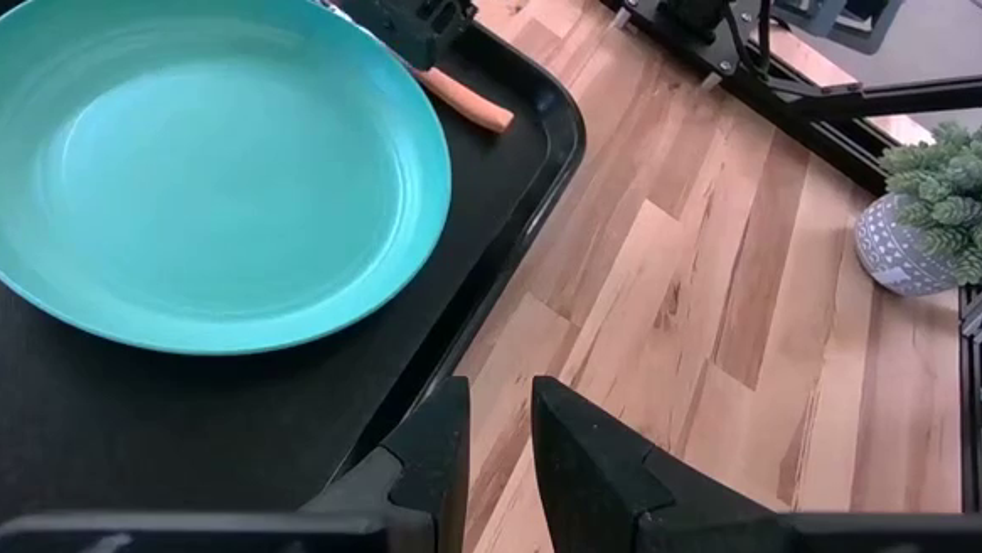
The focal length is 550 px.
up or down, tool frame, gripper line to the plate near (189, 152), how far
A: 3.3 cm down
B: 3.3 cm up
Answer:
B
Give the lateral move that would center the gripper on the tray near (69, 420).
A: 18.8 cm to the right
B: 18.8 cm to the left
Answer:
B
How far forward along the gripper's axis does the tray sit relative to the gripper's fingertips?
A: 7.2 cm
B: 2.7 cm
C: 4.4 cm
D: 11.8 cm
Answer:
D
